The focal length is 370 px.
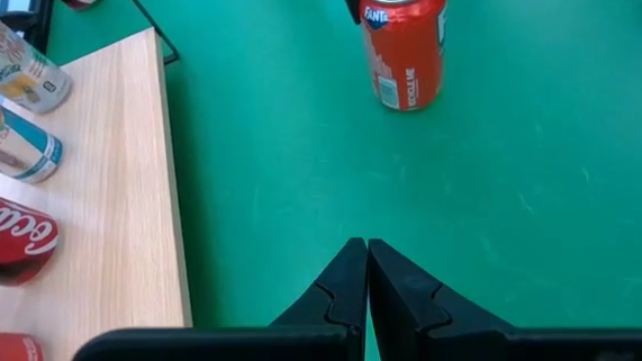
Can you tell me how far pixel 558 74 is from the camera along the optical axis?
12.53 inches

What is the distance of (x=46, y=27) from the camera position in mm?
556

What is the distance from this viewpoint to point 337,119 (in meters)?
0.359

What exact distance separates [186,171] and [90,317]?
0.159 m

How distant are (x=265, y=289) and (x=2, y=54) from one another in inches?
12.88

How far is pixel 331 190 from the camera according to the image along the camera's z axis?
32.3 cm

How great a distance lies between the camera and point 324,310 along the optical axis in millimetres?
63

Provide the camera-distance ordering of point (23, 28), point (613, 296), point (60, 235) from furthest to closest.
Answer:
point (23, 28), point (60, 235), point (613, 296)

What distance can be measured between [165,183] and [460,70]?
0.954 feet

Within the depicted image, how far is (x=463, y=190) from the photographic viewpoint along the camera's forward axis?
0.955 ft

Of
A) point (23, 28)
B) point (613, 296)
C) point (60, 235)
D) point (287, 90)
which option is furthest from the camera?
point (23, 28)

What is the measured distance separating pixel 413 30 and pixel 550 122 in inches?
5.71

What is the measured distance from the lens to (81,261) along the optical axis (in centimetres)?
29.8

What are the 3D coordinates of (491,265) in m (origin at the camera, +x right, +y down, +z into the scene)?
(0.125, 0.062, 0.259)

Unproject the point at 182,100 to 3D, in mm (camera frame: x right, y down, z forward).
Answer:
(-160, -93, 430)

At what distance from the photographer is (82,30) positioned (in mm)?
547

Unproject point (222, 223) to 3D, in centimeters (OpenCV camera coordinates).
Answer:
(-9.1, 4.0, 33.7)

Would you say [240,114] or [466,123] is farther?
[240,114]

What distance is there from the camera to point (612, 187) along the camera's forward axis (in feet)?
0.861

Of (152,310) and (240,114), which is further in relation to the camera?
(240,114)

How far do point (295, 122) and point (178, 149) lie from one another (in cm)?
13.2

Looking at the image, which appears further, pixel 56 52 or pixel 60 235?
pixel 56 52

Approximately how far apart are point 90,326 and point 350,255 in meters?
0.263
